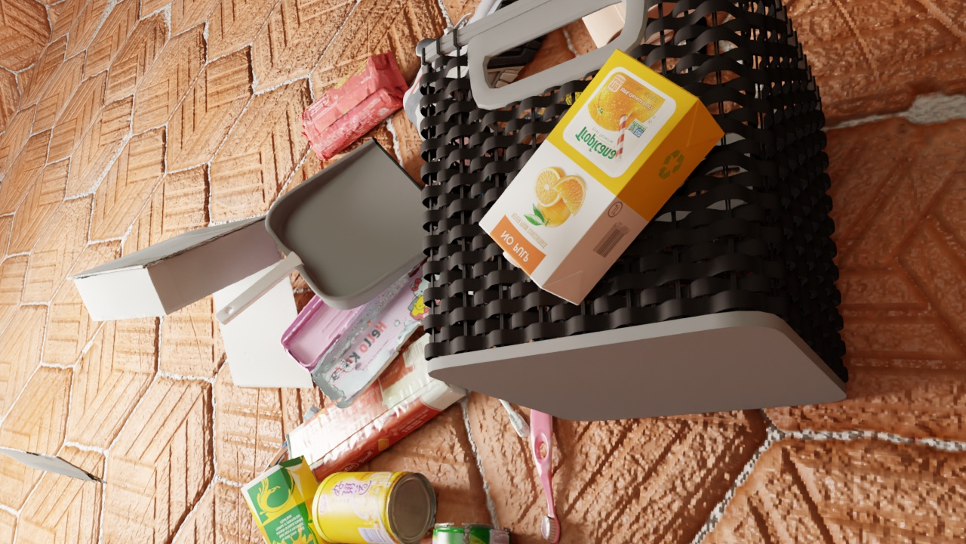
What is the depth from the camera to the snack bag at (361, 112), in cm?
93.2
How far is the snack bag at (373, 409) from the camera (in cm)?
72.7
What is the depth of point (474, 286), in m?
0.654
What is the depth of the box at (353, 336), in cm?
76.2
